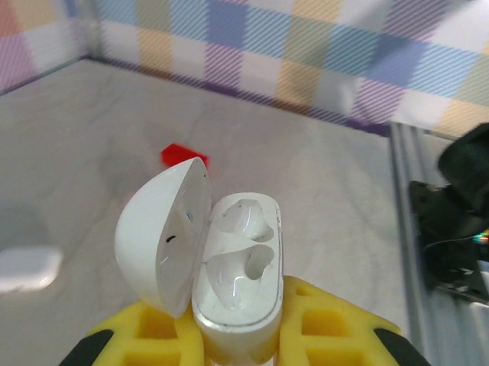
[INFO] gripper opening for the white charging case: 41 millimetres
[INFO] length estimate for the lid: 34 millimetres
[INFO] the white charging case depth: 69 millimetres
